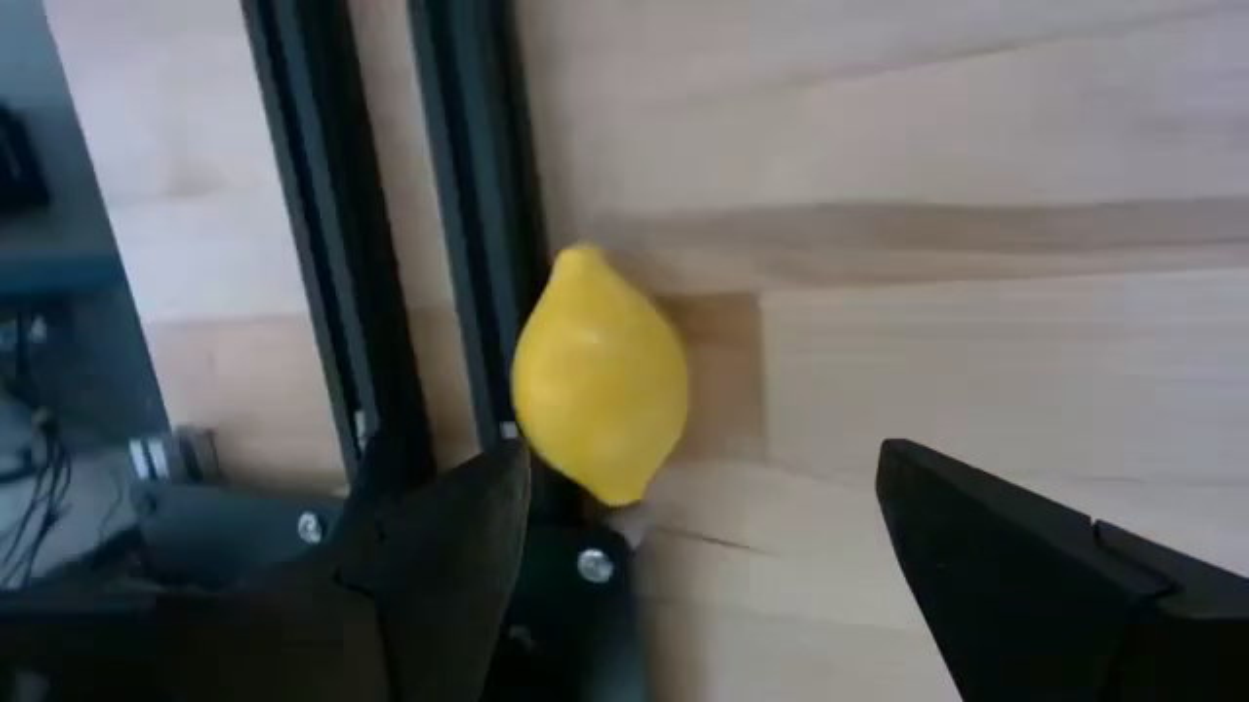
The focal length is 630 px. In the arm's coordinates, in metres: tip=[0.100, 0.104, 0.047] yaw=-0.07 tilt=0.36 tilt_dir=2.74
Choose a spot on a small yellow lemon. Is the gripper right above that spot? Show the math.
Small yellow lemon: at (600, 375)
Going straight down, the gripper lands at: (749, 376)
Offset right in the image: about -0.032 m
Offset up in the image: about 0.005 m
Image right, in the arm's axes = (cos(yaw), sin(yaw)) = (cos(-0.07), sin(-0.07)) = (0.998, -0.070)
Image up, in the arm's axes = (-sin(yaw), cos(yaw)) = (0.070, 0.998)
Move = offset right * image right + offset up * image up = -0.032 * (0.998, -0.070) + 0.005 * (0.070, 0.998) = (-0.032, 0.007) m
New position = tip + move = (0.100, 0.104) + (-0.032, 0.007) = (0.068, 0.111) m
Length of the move = sqrt((-0.032)^2 + 0.007^2) = 0.033 m
Lined up (within 0.02 m)? 0.033 >= 0.02, so no
